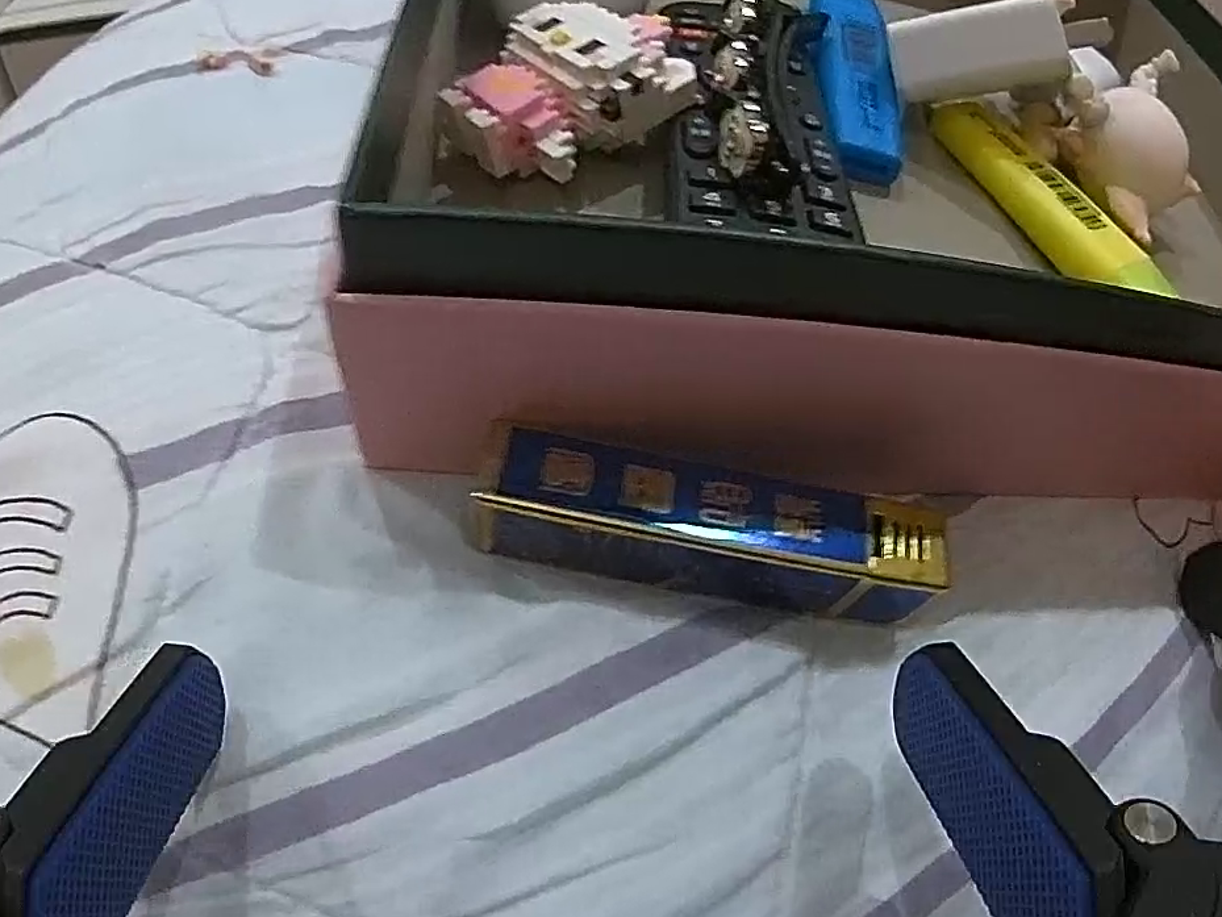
Does the blue-gold pack @ <582, 504> measure less than 0.4 inches from side to side? Return JSON.

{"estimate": false}

Estimate the distance that separates the blue-gold pack @ <582, 504> and the white quilt @ <559, 913>. Report lengths in inches. Return JSON.

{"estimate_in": 2.5}

